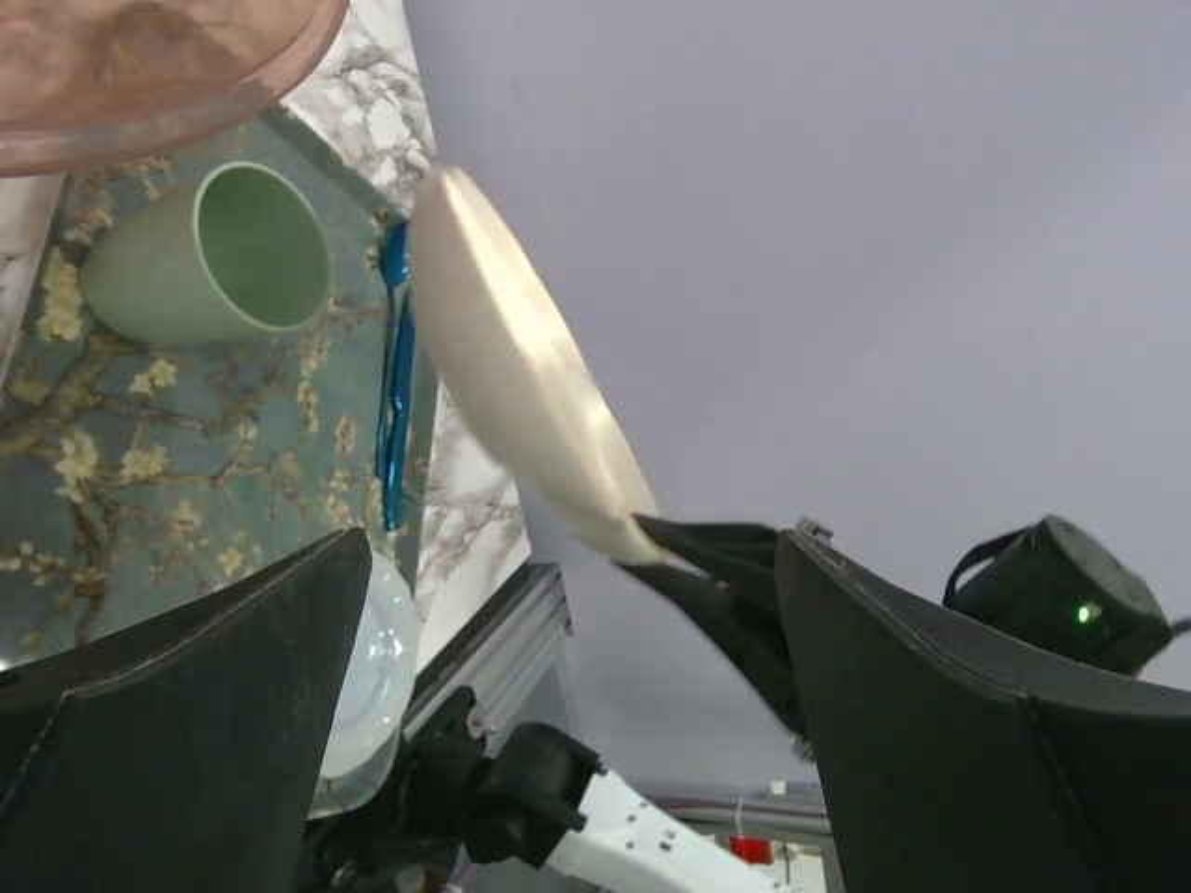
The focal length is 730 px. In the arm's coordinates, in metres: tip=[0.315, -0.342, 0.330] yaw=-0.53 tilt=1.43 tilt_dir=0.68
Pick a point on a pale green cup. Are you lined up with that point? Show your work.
Pale green cup: pixel (226, 259)
Going straight down, the gripper lands: left of the picture
Gap right in the picture ≈ 0.098 m
Gap up in the picture ≈ 0.185 m
Picture right, in the arm's axes = (cos(yaw), sin(yaw)) = (cos(-0.53), sin(-0.53)) = (0.863, -0.506)
Picture up, in the arm's axes = (-sin(yaw), cos(yaw)) = (0.506, 0.863)
Move = gap right × picture right + gap up × picture up = 0.098 × (0.863, -0.506) + 0.185 × (0.506, 0.863) = (0.178, 0.110) m
Target = tip + move = (0.315, -0.342) + (0.178, 0.110) = (0.493, -0.232) m
Distance to move = √(0.178² + 0.110²) = 0.209 m
Lined up (within 0.02 m)? 0.209 ≥ 0.02, so no
